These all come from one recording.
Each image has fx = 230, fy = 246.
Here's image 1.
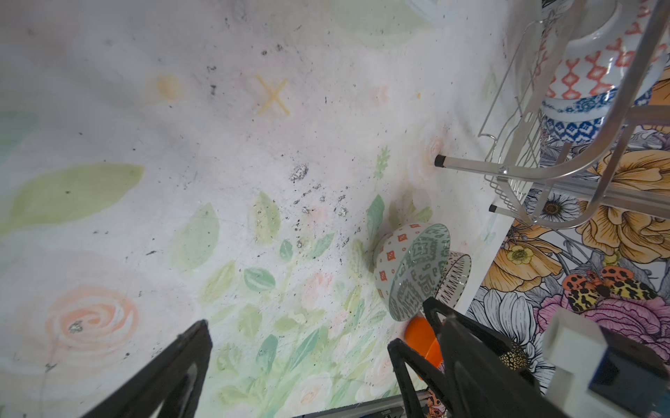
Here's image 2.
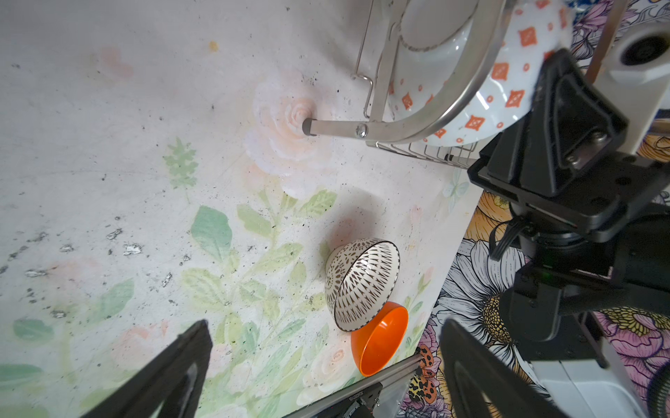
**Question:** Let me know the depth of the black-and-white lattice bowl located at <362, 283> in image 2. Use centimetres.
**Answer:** 33.6

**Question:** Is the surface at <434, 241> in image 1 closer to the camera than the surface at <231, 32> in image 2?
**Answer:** no

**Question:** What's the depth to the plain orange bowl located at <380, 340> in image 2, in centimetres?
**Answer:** 39.6

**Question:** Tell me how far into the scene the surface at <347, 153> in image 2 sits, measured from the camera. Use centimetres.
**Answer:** 27.9

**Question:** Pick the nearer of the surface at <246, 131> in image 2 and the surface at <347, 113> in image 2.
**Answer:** surface at <246, 131> in image 2

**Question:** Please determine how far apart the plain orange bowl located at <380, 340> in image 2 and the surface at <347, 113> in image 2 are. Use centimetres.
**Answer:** 34.5

